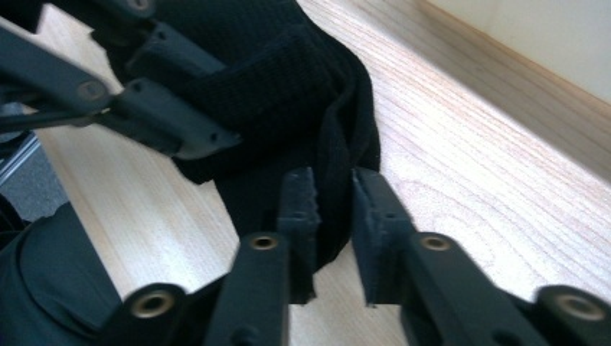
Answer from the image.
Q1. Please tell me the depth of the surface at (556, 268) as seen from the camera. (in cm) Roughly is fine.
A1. Approximately 11 cm.

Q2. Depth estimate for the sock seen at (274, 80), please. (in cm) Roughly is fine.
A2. Looks like 9 cm.

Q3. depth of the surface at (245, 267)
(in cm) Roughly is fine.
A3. Close to 6 cm.

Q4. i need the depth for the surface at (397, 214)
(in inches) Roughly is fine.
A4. Its depth is about 3 in.

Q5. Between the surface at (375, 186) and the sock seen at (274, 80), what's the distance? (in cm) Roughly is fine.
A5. Somewhere around 4 cm.

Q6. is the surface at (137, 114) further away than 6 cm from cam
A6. yep

